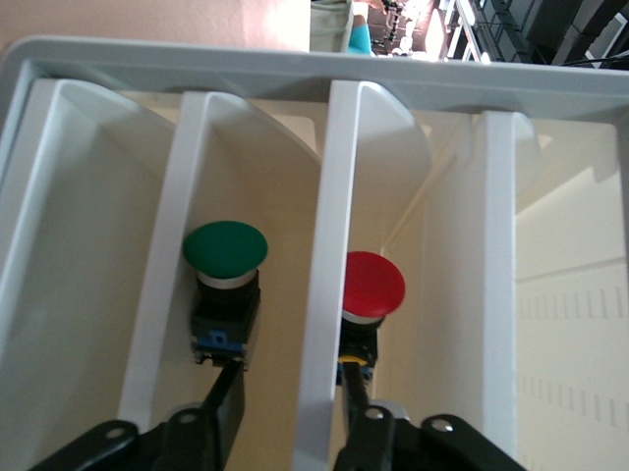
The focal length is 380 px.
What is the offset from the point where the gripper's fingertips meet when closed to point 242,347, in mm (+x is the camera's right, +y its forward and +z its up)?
(-28, 29, 7)

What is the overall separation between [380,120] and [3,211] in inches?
6.46

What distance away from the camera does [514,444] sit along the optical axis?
13.1 centimetres

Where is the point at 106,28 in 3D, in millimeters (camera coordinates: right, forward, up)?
(-129, 231, 129)

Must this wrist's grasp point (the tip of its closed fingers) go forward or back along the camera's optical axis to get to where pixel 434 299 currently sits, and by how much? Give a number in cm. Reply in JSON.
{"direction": "forward", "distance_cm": 4.7}

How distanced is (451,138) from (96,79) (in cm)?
17.2

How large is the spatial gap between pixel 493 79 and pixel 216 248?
140 mm

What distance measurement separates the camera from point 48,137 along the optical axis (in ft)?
0.54

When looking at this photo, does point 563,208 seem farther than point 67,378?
Yes

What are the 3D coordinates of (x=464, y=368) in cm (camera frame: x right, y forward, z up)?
(6.0, 15.6, -5.3)

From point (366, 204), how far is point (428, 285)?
7.8 centimetres

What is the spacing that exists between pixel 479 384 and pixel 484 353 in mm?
12

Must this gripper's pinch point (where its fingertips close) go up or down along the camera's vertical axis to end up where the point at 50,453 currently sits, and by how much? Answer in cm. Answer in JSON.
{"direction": "down", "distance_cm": 4.1}

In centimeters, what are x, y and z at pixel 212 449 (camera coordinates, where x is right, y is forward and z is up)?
(-3.3, 11.8, -6.6)

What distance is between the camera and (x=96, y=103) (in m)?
0.18

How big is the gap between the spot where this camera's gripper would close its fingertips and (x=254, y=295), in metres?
0.05

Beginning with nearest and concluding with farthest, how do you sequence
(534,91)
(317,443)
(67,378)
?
(317,443), (534,91), (67,378)

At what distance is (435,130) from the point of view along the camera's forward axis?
0.19 m

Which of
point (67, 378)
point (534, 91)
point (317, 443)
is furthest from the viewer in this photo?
point (67, 378)

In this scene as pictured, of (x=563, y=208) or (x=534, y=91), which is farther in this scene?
(x=563, y=208)

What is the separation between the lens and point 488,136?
162 millimetres

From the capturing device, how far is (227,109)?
175 millimetres

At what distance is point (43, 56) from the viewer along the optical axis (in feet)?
0.54

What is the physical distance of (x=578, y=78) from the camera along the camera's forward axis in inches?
6.19

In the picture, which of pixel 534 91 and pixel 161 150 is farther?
pixel 161 150

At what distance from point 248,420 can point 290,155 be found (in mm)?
214

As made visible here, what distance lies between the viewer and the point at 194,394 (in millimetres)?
193
